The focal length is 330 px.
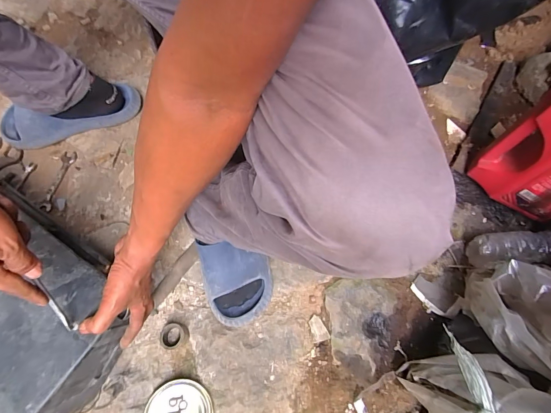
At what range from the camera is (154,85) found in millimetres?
260

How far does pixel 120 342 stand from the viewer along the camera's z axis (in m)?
0.478

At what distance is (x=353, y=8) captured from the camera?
0.237m

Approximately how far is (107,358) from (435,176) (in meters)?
0.496

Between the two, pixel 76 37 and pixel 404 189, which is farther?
pixel 76 37

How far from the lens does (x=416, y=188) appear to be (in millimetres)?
191

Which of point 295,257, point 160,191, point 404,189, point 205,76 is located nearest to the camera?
point 404,189

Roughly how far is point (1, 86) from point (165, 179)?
1.506 feet

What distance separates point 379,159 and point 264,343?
46.6cm

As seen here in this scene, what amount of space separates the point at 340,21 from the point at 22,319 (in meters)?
0.495

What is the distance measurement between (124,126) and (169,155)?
50.7cm

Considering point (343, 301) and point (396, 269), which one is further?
point (343, 301)

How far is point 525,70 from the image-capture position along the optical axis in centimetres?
78.9

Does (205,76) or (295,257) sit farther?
(295,257)

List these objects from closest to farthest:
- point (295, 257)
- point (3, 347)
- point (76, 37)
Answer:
point (295, 257)
point (3, 347)
point (76, 37)

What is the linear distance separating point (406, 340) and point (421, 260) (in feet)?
1.527

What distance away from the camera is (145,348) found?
58.1 centimetres

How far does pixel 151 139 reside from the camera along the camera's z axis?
0.292m

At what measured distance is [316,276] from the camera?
63.0cm

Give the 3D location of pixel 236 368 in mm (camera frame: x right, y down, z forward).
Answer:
(-64, 269, 551)

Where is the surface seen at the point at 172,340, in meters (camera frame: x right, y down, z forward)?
(-0.181, 0.236, 0.586)

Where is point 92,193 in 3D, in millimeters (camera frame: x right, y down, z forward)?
(-373, -26, 678)

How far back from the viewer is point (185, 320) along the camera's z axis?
59.8 centimetres
